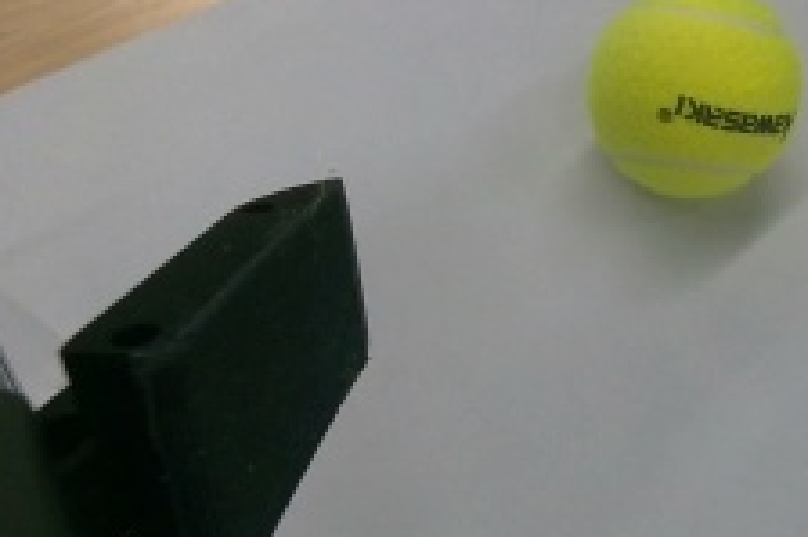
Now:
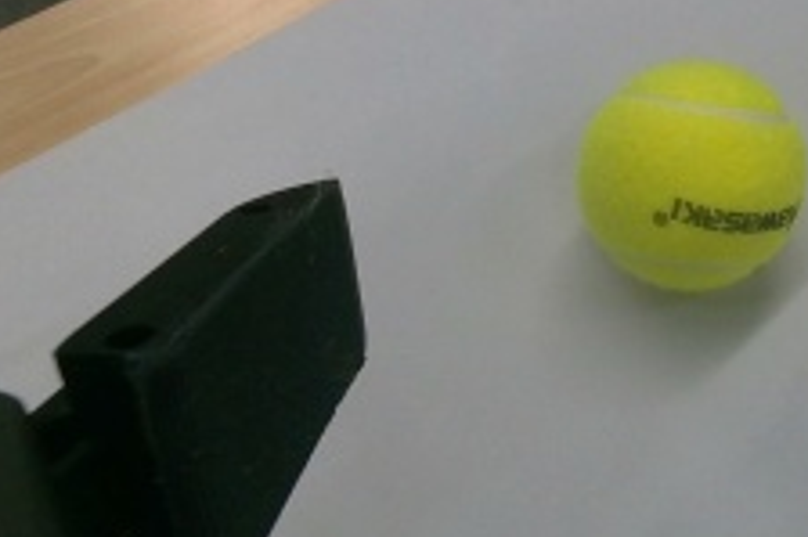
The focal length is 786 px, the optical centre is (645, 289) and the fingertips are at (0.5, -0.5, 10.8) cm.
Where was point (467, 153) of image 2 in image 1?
[479, 79]
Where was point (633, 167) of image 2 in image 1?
[640, 67]
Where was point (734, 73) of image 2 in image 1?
out of view
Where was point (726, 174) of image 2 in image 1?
[728, 75]
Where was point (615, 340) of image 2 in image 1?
[617, 245]
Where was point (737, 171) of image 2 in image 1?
[738, 72]
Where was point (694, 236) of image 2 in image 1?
[696, 133]
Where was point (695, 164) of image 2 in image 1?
[699, 63]
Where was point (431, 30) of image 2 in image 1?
out of view
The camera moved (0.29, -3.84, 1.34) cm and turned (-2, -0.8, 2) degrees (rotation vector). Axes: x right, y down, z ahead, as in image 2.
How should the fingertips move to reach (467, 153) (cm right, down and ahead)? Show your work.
In image 1: (479, 79)
Lens distortion: small
With the camera's turn undone = (479, 79) rotated by (2, 0.8, -2) degrees = (481, 56)
Disparity in y = 56 - 153 = -97 px
Pixels from centre = 56 - 289 = -233 px
Depth = (focal length * move down - pixels from centre * move ahead) / disparity = (786 * (-3.84) - (-233) * 1.34) / (-97) = (-3018.24 - (-312.22)) / (-97) = -2706.02 / (-97) = 27.9 cm
Right of the camera = (x - centre x) * depth / focal length = (467 - 645) * 27.9 / 786 = -6.3 cm
Down from the camera = (y - centre y) * depth / focal length = (153 - 289) * 27.9 / 786 = -4.8 cm
From the fingertips = (right, down, depth) - fingertips = (-6.3, -4.8, 27.9) - (0.5, -0.5, 10.8) = (-6.8, -4.3, 17.1) cm
Is that point where the fingertips would close? no
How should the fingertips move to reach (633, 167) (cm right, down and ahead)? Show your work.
In image 1: (640, 67)
Lens distortion: small
With the camera's turn undone = (640, 67) rotated by (2, 0.8, -2) degrees = (643, 37)
Disparity in y = 37 - 167 = -130 px
Pixels from centre = 37 - 289 = -252 px
Depth = (focal length * move down - pixels from centre * move ahead) / disparity = (786 * (-3.84) - (-252) * 1.34) / (-130) = (-3018.24 - (-337.68)) / (-130) = -2680.56 / (-130) = 20.6 cm
Right of the camera = (x - centre x) * depth / focal length = (633 - 645) * 20.6 / 786 = -0.3 cm
Down from the camera = (y - centre y) * depth / focal length = (167 - 289) * 20.6 / 786 = -3.2 cm
From the fingertips = (right, down, depth) - fingertips = (-0.3, -3.2, 20.6) - (0.5, -0.5, 10.8) = (-0.8, -2.7, 9.8) cm
Is that point where the fingertips would close? no
